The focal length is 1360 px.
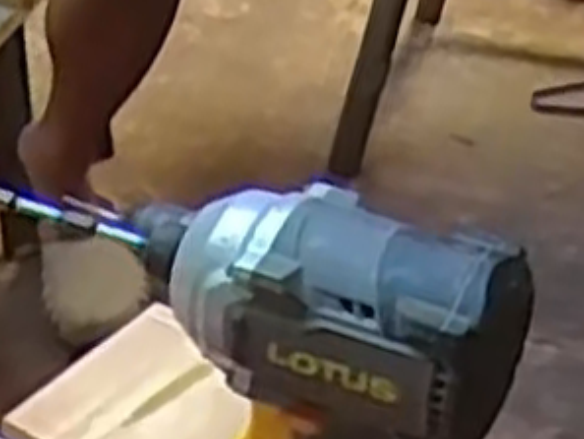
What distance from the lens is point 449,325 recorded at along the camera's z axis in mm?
369

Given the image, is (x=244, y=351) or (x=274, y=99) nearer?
(x=244, y=351)

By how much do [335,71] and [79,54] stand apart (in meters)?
0.868

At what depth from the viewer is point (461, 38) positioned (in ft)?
8.555

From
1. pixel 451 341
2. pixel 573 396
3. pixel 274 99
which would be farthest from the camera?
pixel 274 99

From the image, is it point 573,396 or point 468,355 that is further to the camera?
point 573,396

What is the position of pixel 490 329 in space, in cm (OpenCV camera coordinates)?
(5.4, 3.0, 37.6)

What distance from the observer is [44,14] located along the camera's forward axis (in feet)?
5.345

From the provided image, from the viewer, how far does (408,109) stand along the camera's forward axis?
236.6 cm

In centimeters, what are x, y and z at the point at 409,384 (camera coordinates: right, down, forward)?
(3.2, 4.5, 37.7)

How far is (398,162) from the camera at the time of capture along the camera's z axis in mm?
2110

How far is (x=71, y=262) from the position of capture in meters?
1.703

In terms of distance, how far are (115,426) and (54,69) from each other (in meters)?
0.728

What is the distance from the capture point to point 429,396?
378 mm

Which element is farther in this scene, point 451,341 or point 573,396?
point 573,396

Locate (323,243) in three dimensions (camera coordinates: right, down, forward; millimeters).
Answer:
(9, 7, 396)

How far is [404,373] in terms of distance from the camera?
0.376 metres

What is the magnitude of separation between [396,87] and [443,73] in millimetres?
93

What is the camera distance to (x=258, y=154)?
2.172 meters

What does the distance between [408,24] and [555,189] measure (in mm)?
486

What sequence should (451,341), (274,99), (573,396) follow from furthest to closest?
(274,99)
(573,396)
(451,341)

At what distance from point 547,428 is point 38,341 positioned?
634 millimetres

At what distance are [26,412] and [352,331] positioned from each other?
746 mm
